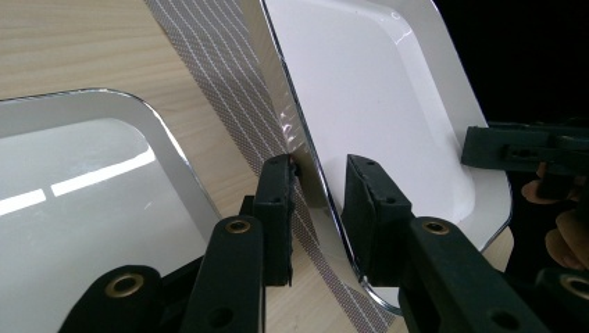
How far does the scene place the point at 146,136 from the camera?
18.5cm

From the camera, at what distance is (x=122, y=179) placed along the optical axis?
17.1 centimetres

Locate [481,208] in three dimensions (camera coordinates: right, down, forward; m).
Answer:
(0.112, 0.026, 0.178)

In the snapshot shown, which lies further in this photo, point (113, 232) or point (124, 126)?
point (124, 126)

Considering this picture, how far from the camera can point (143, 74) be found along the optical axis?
0.222 m

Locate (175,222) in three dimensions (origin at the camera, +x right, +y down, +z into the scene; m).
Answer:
(-0.068, 0.033, 0.174)

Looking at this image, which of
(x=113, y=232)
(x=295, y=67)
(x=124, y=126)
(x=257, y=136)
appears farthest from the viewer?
(x=257, y=136)

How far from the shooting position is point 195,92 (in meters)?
0.238

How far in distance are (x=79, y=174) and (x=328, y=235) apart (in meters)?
0.144

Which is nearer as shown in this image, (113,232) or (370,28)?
(113,232)

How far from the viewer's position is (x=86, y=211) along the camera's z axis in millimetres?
155

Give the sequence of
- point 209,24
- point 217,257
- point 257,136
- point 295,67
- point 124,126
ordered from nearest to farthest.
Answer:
point 217,257
point 295,67
point 124,126
point 257,136
point 209,24

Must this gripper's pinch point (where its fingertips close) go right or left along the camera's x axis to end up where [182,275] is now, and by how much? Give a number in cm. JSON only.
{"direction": "left", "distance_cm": 3.4}

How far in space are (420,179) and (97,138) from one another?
187 mm

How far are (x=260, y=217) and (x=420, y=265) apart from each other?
0.122 ft

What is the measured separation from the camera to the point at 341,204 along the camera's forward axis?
12.5cm

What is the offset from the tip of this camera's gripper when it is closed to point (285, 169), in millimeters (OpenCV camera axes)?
(-13, -5, -21)

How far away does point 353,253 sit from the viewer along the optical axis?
0.291 feet

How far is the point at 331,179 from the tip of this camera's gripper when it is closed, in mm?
15

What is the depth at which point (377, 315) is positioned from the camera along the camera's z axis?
0.219 metres

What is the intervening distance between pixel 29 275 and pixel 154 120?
9.5 cm

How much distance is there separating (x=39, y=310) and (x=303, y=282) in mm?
140

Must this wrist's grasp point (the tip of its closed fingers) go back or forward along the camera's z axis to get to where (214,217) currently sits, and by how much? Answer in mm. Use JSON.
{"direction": "forward", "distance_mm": 56}

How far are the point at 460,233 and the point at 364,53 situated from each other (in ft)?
0.443

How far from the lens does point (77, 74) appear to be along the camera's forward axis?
196 millimetres

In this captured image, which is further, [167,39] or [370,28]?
[167,39]

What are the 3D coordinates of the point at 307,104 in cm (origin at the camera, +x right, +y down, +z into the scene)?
(0.6, -2.7, 13.3)
